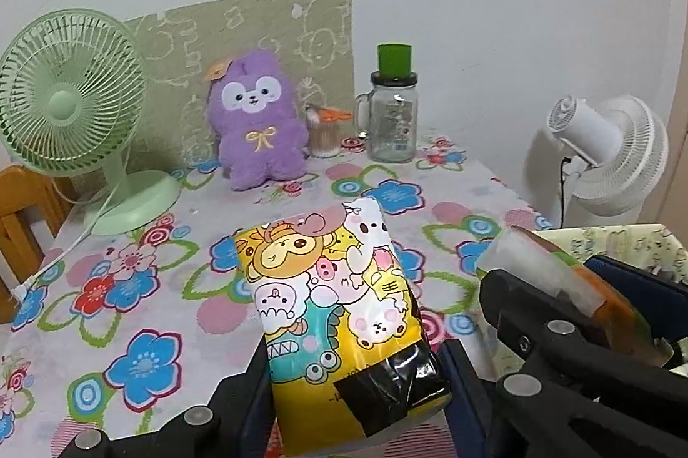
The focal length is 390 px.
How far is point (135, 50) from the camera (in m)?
0.348
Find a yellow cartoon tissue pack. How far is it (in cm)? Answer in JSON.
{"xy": [335, 308], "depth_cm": 10.6}
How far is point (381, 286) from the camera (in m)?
0.113
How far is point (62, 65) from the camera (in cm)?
29.8
